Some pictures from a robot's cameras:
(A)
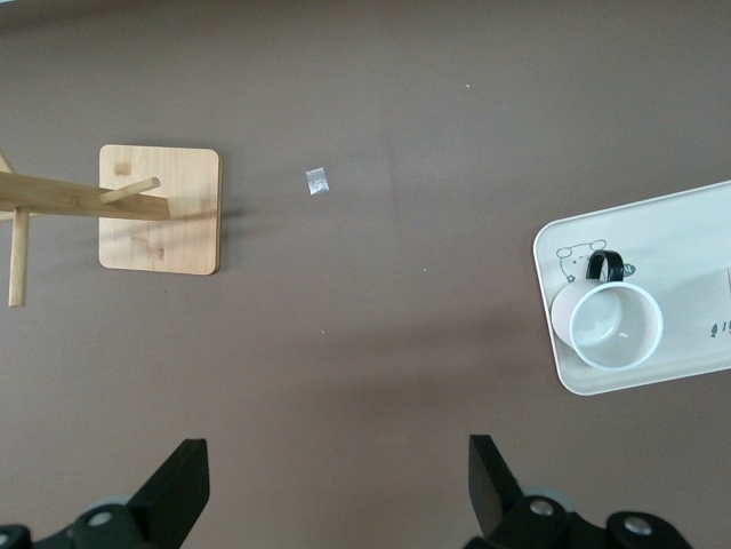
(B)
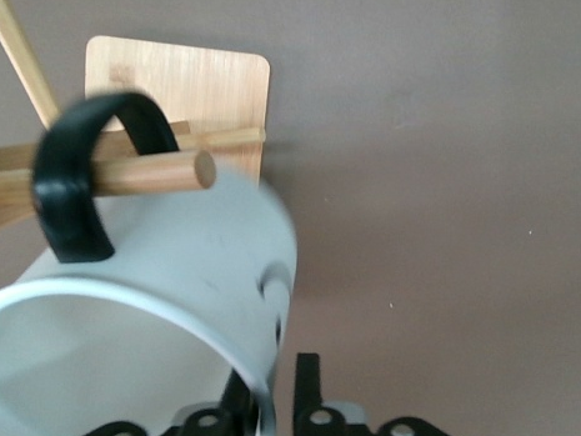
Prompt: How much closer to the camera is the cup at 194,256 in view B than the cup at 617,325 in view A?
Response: 0.396 m

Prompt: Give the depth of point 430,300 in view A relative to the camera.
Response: around 0.563 m

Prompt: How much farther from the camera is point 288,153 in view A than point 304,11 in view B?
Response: 0.138 m

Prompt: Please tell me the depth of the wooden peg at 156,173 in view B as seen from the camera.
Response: around 0.121 m

